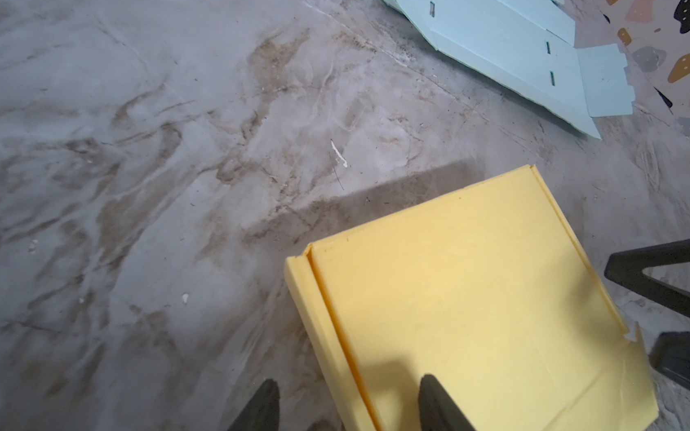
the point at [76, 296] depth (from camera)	10.9 centimeters
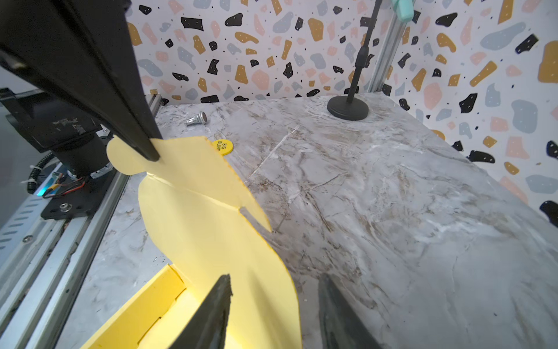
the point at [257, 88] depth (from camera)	64.5 centimeters
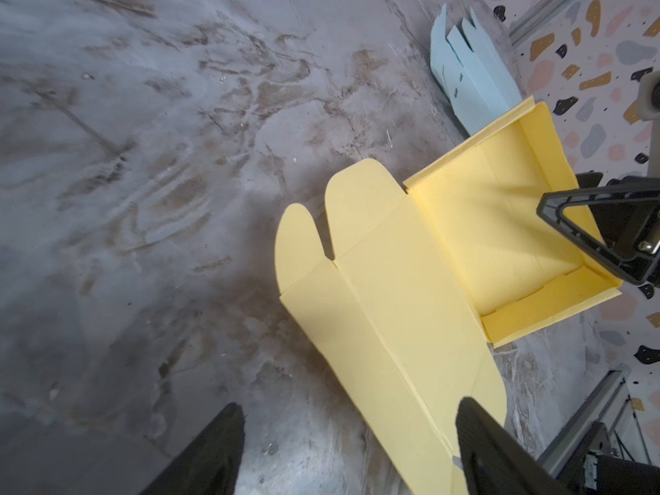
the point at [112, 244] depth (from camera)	12.6 centimeters
